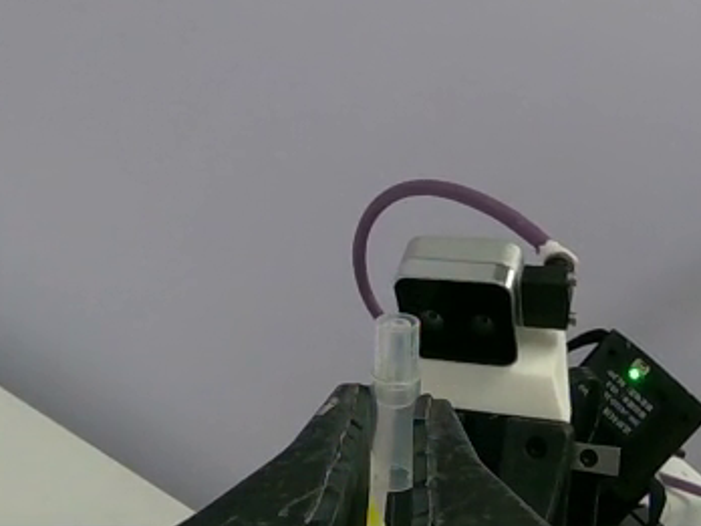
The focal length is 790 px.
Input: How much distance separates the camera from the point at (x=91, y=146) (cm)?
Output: The point at (x=91, y=146) sits about 73.2 centimeters away.
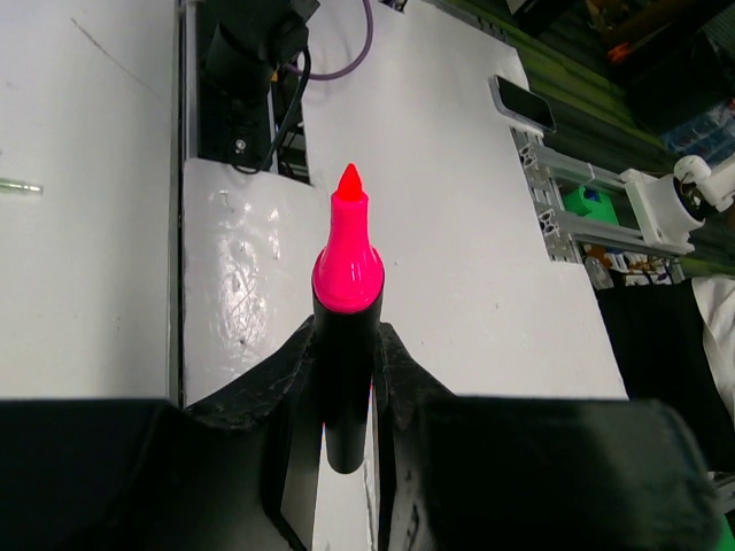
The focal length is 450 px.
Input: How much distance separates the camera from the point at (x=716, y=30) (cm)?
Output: The point at (x=716, y=30) sits about 344.4 centimeters away.
